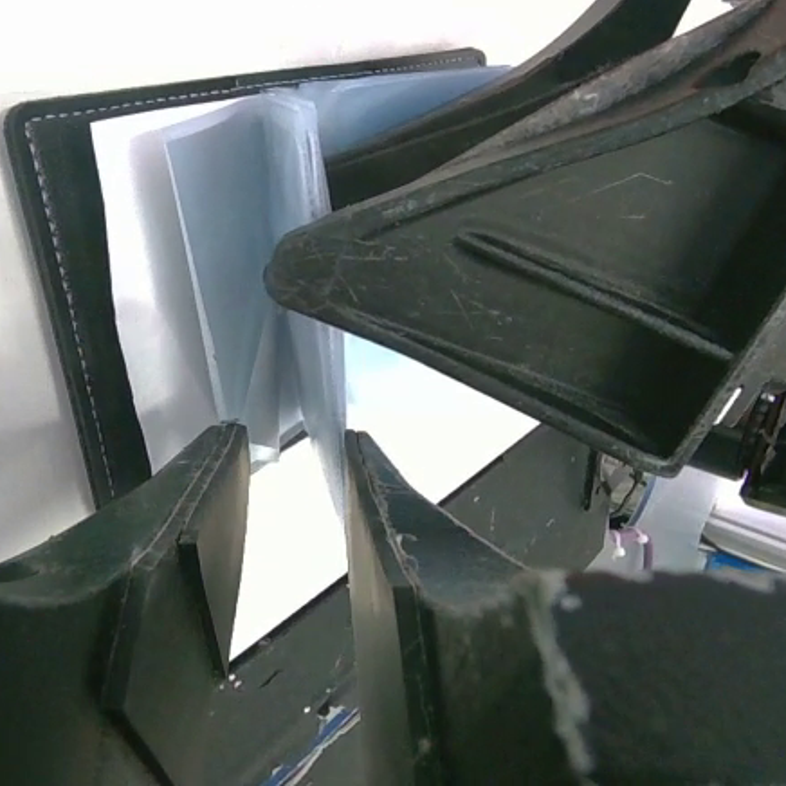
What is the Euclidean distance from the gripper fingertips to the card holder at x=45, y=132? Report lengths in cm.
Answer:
It's 7.8 centimetres.
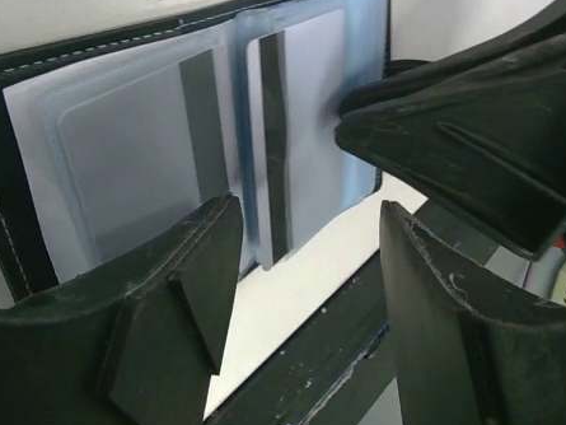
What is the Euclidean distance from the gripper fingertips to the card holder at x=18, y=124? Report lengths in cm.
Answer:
It's 7.8 centimetres.
